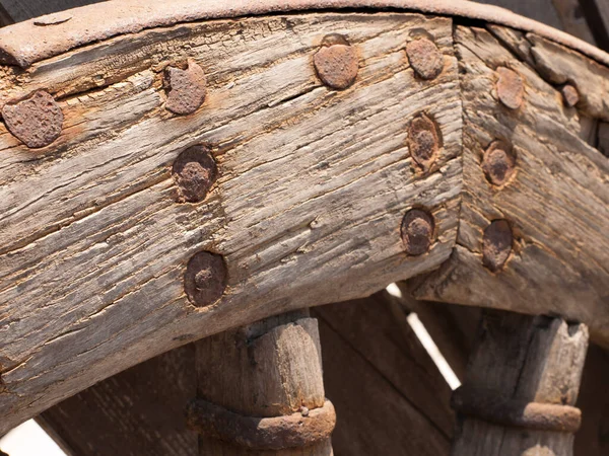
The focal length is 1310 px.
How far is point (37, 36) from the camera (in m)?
0.496
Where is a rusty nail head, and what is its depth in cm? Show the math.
Location: (194, 173)
Edge pixels: (189, 202), (200, 145)
Span in pixels = √((200 − 189)² + (202 − 145)²) = 58 px
Real span ≈ 2.4 cm
Distance = focal length × real span / span in pixels = 1310 × 2.4 / 58 = 54.2 cm
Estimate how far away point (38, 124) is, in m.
0.492
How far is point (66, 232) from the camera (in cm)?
50.4
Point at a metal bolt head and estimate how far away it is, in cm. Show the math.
Location: (423, 141)
Edge pixels: (421, 115), (425, 170)
Span in pixels = √((425 − 421)² + (170 − 115)²) = 55 px
Real span ≈ 2.5 cm
Distance = focal length × real span / span in pixels = 1310 × 2.5 / 55 = 59.5 cm
